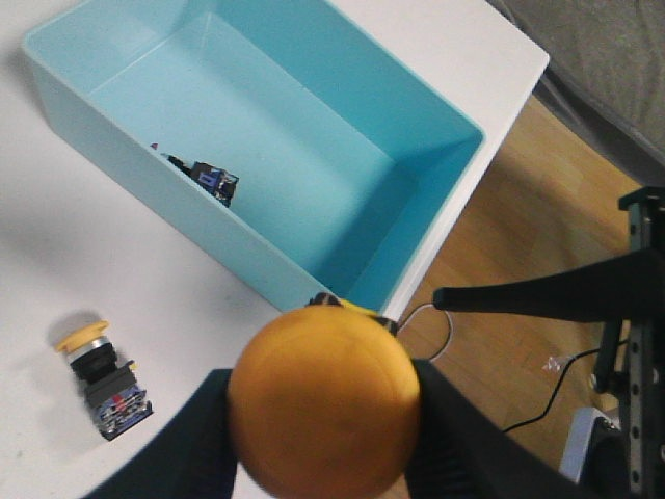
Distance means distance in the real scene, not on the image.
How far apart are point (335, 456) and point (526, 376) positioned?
67.22 inches

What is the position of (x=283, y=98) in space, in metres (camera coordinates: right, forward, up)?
(-0.052, 0.534, 0.134)

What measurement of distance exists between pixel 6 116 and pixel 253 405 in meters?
0.441

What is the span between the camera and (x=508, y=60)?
2.385ft

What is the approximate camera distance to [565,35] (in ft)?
2.832

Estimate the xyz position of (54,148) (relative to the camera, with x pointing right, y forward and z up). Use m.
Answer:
(-0.233, 0.430, 0.066)

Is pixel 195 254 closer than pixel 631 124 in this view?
Yes

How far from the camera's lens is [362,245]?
509 millimetres

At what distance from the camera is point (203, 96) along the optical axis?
0.498 meters

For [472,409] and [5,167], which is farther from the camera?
[5,167]

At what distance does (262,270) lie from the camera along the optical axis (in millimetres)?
401

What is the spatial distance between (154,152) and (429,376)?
303mm

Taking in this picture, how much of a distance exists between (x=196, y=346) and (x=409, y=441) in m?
0.354

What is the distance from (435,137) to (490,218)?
1.416m

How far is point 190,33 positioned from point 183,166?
16.4cm

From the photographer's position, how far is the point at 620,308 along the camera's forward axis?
0.172 metres

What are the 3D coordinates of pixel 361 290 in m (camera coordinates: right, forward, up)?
(0.025, 0.453, -0.057)

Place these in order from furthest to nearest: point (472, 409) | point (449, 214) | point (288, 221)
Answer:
1. point (449, 214)
2. point (288, 221)
3. point (472, 409)

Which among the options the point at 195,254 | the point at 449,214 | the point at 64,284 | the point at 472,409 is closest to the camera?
the point at 472,409

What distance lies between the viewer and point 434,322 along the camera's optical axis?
5.146 feet

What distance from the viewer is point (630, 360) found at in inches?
7.50

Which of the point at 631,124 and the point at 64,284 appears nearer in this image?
the point at 64,284

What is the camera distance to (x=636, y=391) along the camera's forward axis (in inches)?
7.44
